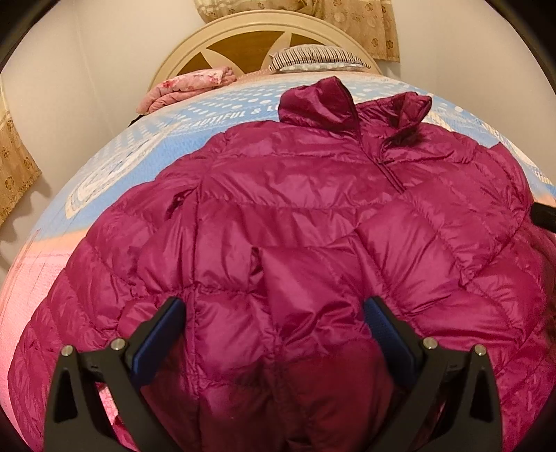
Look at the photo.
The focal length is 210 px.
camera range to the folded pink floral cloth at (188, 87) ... 34 inches
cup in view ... No
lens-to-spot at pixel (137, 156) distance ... 14 inches
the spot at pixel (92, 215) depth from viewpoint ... 10 inches
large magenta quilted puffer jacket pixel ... (313, 243)
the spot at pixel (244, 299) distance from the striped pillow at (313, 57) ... 55 inches
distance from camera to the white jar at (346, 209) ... Not visible
